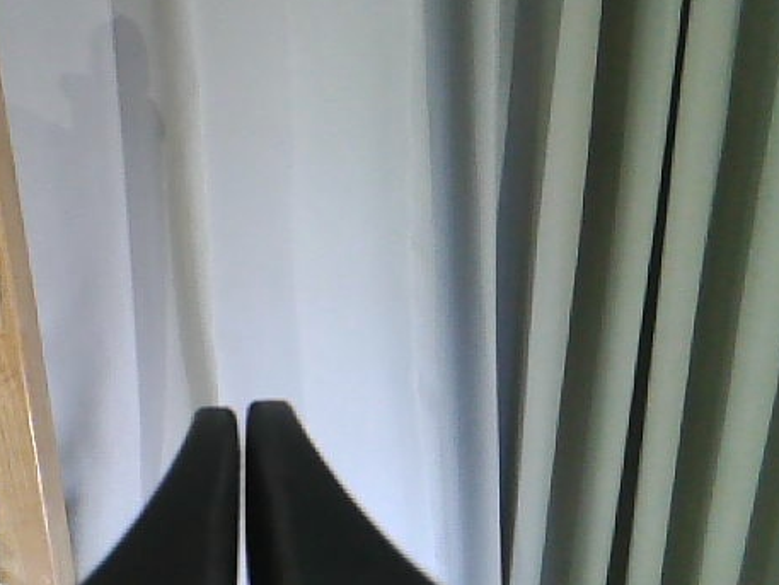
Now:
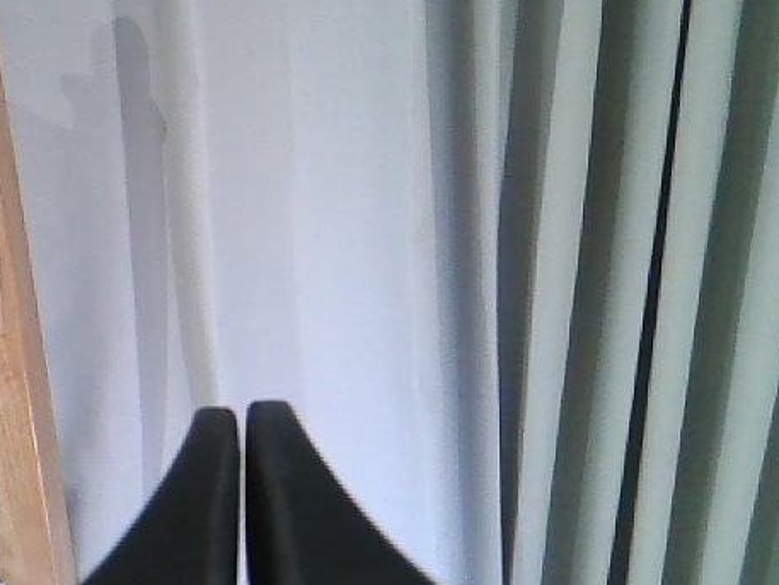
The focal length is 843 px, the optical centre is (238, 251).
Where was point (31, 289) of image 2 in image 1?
[30, 289]
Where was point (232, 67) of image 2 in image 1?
[231, 67]
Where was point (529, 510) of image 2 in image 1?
[528, 510]
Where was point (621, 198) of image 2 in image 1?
[620, 198]
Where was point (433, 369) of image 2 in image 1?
[433, 369]
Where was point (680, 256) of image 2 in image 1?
[680, 256]
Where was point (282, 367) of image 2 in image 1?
[281, 367]
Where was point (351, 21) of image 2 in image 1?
[350, 20]
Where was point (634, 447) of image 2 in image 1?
[634, 447]
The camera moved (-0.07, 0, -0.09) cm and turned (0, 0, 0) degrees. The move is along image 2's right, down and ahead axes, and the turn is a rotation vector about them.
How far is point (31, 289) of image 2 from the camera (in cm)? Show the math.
In image 1: (30, 289)
Lens distortion: small
Without the rotation = (30, 289) rotated by (0, 0, 0) degrees = (30, 289)
Disparity in x = 30 - 31 = -1 px, too small to triangulate
Depth ≈ 77.8 cm
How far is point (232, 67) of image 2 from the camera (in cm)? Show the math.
In image 1: (231, 67)
Lens distortion: small
Without the rotation = (231, 67) rotated by (0, 0, 0) degrees = (231, 67)
Disparity in x = 231 - 232 = -1 px, too small to triangulate
Depth ≈ 77.1 cm
